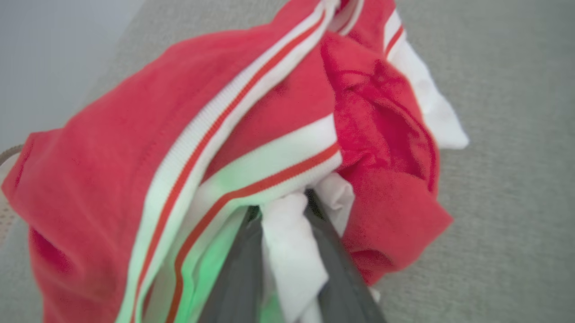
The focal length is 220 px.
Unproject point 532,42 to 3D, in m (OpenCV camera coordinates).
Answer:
(0.192, -0.088, 0.162)

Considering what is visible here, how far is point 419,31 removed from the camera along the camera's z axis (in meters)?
0.169

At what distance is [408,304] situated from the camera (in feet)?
0.353

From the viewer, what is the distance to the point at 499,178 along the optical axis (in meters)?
0.125

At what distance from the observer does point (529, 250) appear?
0.111 meters

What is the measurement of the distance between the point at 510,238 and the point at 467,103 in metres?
0.084

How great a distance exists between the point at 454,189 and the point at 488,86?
0.083 meters

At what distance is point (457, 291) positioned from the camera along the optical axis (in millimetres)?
108

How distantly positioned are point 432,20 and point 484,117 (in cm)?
9.0

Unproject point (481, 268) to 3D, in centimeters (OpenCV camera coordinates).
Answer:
(10.1, 5.9, 11.0)

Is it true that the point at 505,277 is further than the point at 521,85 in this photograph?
No

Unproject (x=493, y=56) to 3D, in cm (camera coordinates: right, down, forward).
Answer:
(15.3, -7.3, 15.7)

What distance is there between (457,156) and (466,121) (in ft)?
0.088

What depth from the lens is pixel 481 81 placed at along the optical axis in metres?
0.149

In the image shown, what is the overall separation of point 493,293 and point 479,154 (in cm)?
7.5

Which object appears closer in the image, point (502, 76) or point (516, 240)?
point (516, 240)

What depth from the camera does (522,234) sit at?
0.374 feet

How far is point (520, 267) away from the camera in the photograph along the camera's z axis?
0.357 feet

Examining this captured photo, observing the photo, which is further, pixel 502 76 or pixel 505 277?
pixel 502 76

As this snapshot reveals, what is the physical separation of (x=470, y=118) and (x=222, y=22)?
205 millimetres

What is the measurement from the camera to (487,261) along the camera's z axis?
0.111 m
